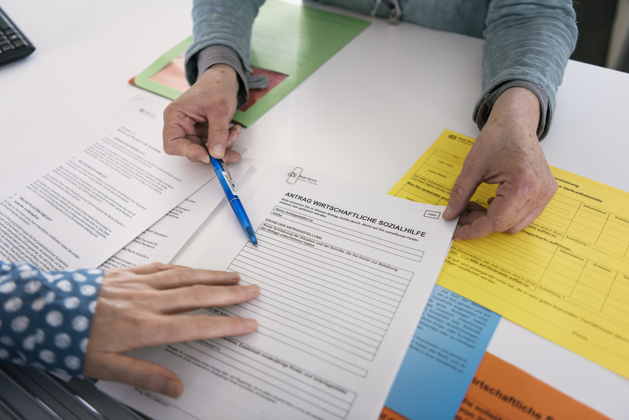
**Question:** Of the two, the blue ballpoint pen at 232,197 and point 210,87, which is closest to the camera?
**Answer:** The blue ballpoint pen at 232,197.

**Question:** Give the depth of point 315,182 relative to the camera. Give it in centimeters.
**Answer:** Approximately 47.5 centimeters.

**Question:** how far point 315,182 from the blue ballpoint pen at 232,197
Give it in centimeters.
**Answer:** Approximately 9.0 centimeters.

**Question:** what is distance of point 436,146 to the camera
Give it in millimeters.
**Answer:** Approximately 509 millimeters.

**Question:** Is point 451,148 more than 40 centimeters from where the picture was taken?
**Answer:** Yes.

